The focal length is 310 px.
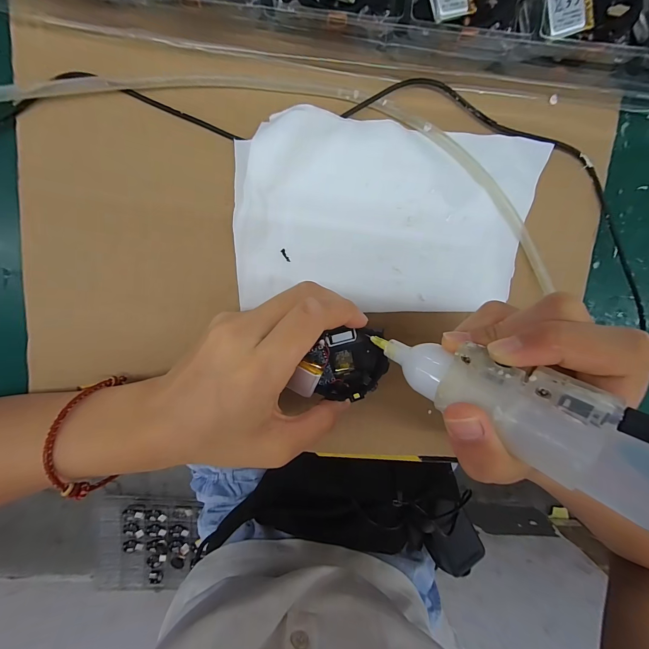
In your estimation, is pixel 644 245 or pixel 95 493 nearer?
pixel 644 245

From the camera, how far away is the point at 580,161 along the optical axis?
0.687ft

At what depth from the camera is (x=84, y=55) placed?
0.597ft

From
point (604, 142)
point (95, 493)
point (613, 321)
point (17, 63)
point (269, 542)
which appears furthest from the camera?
point (95, 493)

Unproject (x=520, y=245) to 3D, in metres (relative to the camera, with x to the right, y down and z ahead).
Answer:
(0.135, -0.054, 0.213)

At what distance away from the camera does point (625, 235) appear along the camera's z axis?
0.22 meters

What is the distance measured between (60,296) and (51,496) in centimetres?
109.2

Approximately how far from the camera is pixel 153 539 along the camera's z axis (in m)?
0.96

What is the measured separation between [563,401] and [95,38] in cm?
29.5

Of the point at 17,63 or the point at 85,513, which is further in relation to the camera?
the point at 85,513

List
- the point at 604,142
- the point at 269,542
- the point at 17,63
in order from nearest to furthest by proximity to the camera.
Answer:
the point at 17,63
the point at 604,142
the point at 269,542

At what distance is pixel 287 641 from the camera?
0.668ft

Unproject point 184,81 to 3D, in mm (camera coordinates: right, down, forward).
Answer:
(-81, -141, 182)

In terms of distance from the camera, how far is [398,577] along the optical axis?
1.120ft

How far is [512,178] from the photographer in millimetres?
205

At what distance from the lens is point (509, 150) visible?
0.663 ft

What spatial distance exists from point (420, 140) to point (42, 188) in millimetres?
236

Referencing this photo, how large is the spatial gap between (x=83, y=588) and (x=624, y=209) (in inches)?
59.13

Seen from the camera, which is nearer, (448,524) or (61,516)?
(448,524)

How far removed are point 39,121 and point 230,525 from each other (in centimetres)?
41.6

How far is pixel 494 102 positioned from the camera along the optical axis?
0.20 metres

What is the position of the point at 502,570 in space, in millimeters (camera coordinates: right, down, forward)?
(476, 657, 825)

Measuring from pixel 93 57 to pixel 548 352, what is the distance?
278mm
